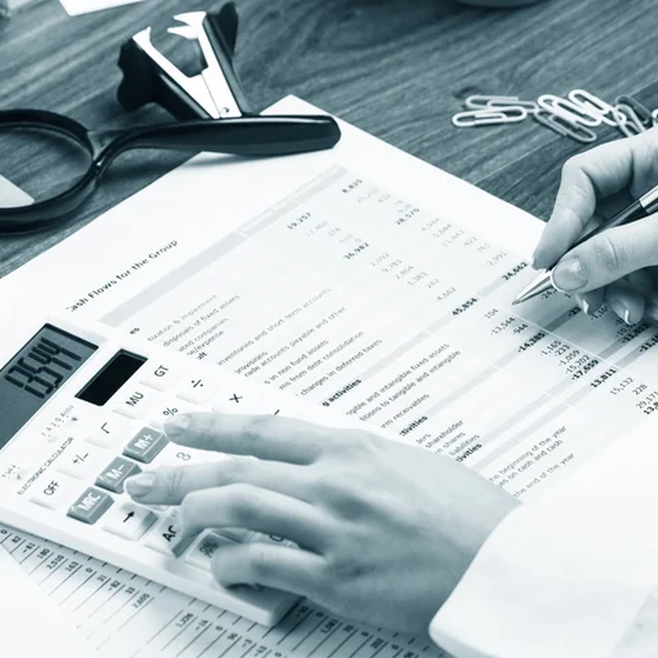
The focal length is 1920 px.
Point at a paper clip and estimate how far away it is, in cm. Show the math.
Pixel: (490, 116)
Opposite edges: (453, 120), (526, 112)
Size in the image = sqrt((526 - 453)^2 + (120 - 112)^2) = 73 px
True size: about 3.2 cm
Distance = focal length * true size / size in the image = 1920 * 3.2 / 73 = 84.2 cm
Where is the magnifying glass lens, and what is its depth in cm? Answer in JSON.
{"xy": [11, 166], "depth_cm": 81.7}
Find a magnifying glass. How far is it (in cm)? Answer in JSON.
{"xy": [82, 159], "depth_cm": 82.1}
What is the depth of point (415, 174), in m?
0.820
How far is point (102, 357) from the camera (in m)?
0.723
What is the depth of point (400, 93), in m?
0.860
